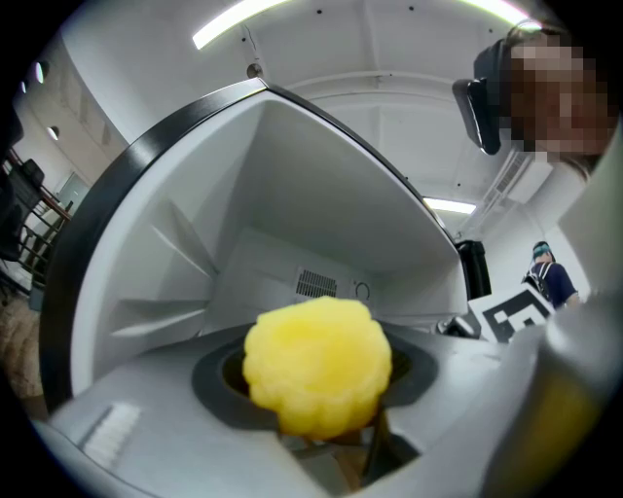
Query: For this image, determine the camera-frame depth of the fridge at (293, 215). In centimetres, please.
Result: Close to 20.8 centimeters.
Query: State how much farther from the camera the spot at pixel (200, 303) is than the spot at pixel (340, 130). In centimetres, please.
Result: 2.7 centimeters farther.
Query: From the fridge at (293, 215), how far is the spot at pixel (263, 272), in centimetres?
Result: Best guess: 11.5 centimeters.
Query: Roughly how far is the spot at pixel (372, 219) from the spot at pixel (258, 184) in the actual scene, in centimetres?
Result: Roughly 15.1 centimeters in a straight line.
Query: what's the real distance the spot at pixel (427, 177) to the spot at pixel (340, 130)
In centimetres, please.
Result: Roughly 296.6 centimeters in a straight line.
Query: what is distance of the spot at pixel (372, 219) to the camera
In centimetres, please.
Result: Close to 18.6 centimeters.
